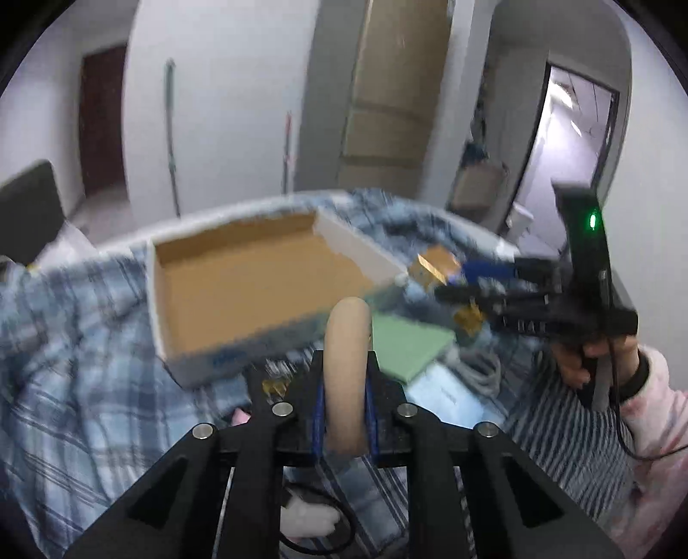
How far away does the point at (124, 351) sit from the point where this was shot?
17.1 cm.
How far away does the point at (395, 297) sit from the point where this was shot?
28.2 cm.
How far away does the point at (463, 172) sit from the point where this was shot?
161.9 cm.
How far away does the point at (342, 352) sit from the point where this was shot?
10.0 cm.
How far away does the point at (206, 283) sit from the point where this was shot?
26.2 cm.
